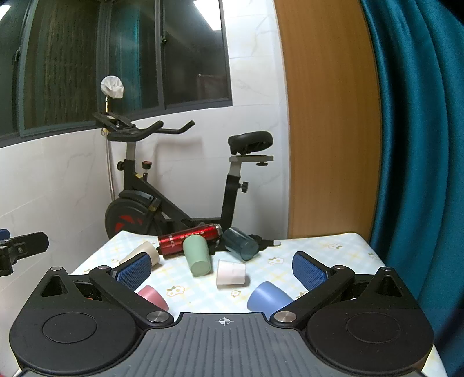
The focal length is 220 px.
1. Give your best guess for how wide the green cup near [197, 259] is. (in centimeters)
5.9 cm.
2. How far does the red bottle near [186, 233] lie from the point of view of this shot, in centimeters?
60.7 cm.
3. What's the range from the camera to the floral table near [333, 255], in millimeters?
523 mm.
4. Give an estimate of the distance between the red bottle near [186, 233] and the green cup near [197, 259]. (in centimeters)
12.3 cm.
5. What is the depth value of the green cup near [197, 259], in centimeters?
50.1 cm.
